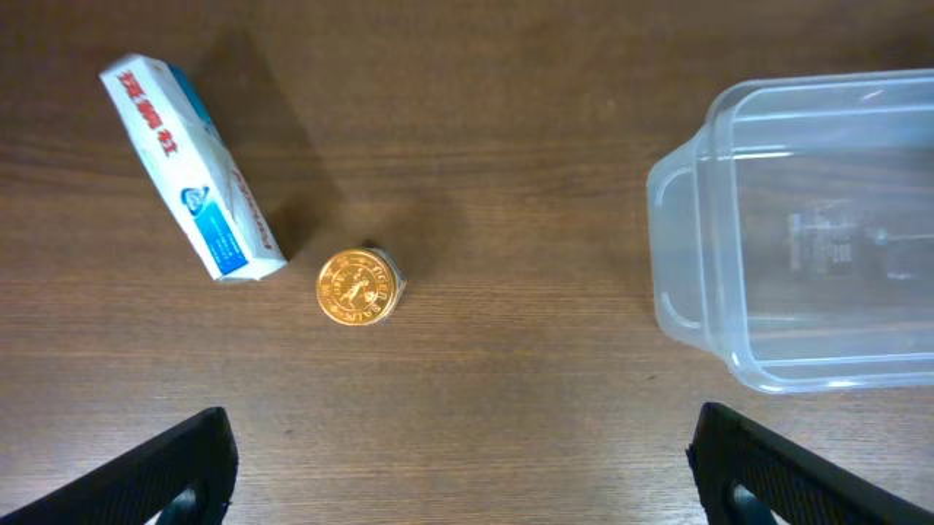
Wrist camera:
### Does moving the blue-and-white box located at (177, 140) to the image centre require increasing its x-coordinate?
yes

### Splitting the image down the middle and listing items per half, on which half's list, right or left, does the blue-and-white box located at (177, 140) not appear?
right

